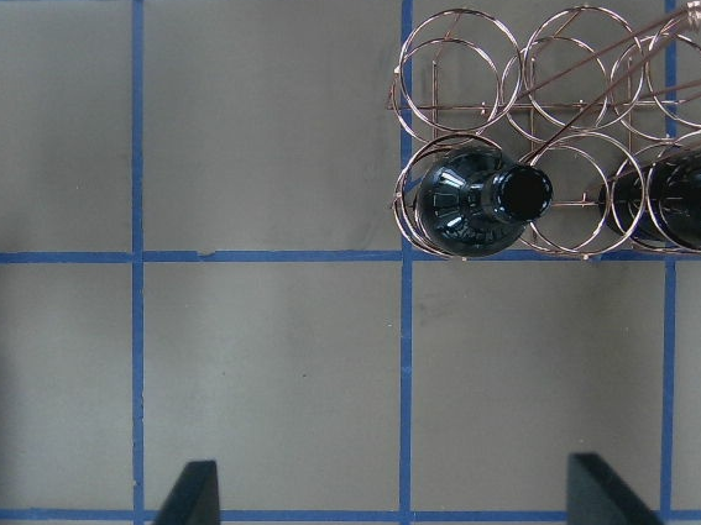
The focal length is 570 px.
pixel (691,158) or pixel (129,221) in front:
pixel (691,158)
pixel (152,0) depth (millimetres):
510
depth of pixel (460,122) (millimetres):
510
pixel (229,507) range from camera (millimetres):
528
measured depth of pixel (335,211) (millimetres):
516
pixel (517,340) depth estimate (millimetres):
518
